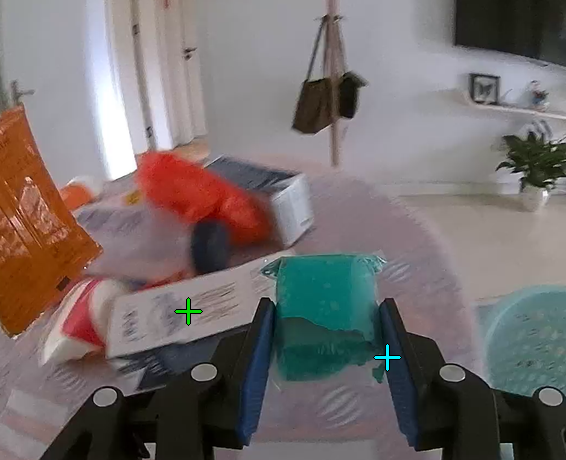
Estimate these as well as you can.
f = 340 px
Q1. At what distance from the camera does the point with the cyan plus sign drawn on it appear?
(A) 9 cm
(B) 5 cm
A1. A

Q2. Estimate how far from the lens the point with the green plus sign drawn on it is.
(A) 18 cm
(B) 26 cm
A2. A

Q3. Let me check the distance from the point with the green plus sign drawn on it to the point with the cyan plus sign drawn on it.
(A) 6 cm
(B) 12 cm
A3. B

